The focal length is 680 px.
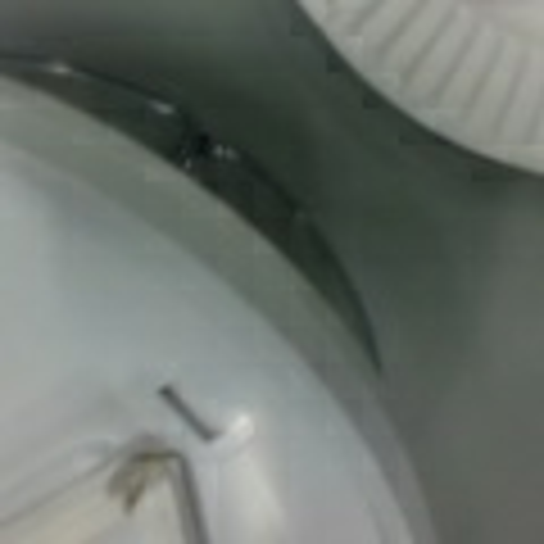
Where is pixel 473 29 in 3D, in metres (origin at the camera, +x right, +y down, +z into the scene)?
(0.047, -0.069, 0.181)

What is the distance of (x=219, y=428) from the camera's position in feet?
0.49

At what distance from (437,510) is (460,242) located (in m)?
0.10

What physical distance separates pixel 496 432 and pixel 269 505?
11.6cm

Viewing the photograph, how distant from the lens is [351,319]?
0.23 metres

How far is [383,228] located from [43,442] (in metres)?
0.12

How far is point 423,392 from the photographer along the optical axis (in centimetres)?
23.7

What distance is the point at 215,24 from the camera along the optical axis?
0.20 metres

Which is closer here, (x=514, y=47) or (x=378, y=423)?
(x=378, y=423)

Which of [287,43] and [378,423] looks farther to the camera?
[287,43]

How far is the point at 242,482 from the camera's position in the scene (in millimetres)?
152

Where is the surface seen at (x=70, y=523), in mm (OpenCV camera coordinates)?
(-45, 46, 139)

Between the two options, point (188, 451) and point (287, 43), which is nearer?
point (188, 451)

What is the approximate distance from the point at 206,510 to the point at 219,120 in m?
0.11

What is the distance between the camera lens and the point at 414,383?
0.774ft

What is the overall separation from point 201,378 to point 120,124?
0.326 ft

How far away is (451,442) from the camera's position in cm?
24.1

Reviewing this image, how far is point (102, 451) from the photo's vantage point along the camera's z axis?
0.15 m

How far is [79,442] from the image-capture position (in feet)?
0.50

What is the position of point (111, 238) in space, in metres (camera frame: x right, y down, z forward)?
(-0.035, -0.011, 0.133)

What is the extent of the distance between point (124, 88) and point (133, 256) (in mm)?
94
